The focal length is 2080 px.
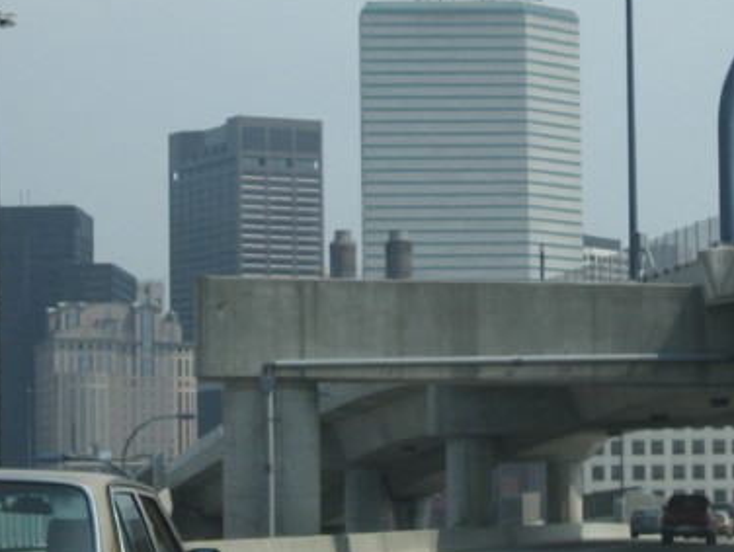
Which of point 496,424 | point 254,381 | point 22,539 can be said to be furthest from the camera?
point 496,424

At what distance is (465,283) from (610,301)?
3633 millimetres

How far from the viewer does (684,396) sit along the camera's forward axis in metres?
68.4

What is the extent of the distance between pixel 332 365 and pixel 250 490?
12.4 ft

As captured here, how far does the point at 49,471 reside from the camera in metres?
11.4

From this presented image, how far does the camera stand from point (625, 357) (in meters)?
50.5

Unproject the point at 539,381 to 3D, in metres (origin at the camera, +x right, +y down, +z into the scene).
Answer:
(4.30, 2.63, 51.77)

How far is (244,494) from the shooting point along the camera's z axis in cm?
5072

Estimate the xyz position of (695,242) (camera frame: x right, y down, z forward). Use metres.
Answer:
(8.32, -0.84, 52.43)

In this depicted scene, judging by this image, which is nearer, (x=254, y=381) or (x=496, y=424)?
(x=254, y=381)

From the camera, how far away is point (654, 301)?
5093 centimetres

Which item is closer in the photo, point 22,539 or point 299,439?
point 22,539

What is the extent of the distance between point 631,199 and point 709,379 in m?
23.8

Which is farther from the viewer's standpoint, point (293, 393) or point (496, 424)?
point (496, 424)

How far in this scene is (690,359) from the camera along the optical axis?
166 feet

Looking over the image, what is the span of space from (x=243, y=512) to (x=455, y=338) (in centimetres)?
670

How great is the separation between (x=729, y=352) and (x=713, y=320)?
0.85 m

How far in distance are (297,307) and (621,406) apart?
23.7m

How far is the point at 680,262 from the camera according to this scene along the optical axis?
2096 inches

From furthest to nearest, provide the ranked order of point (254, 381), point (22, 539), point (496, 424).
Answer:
point (496, 424)
point (254, 381)
point (22, 539)

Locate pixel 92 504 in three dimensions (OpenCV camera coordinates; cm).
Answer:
(-142, 119, 1087)

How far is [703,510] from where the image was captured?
71511mm

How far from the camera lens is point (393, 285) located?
169 ft
